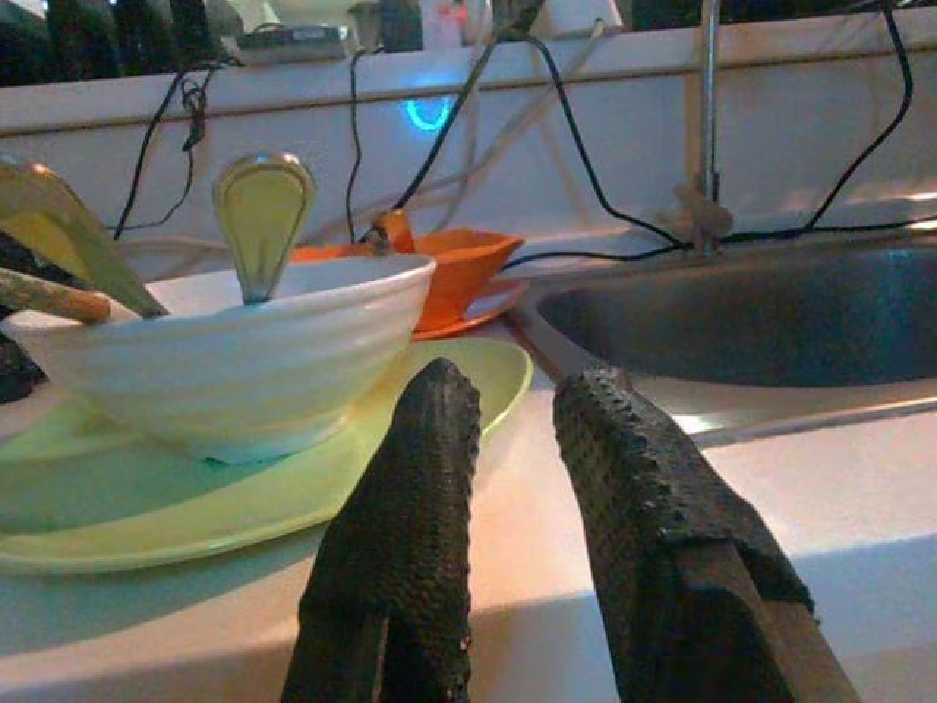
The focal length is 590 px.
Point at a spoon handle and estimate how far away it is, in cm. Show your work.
Position in the image: (261, 217)
Edge pixels: (250, 155), (286, 264)
Span in pixels = sqrt((286 - 250)^2 + (264 - 155)^2) = 115 px
True span: about 3.6 cm
Distance = focal length * true span / span in pixels = 590 * 3.6 / 115 = 18.5 cm
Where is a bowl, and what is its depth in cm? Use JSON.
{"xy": [234, 361], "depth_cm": 18.3}
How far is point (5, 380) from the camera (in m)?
0.367
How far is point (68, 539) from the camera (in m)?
0.175
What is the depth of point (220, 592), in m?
0.156
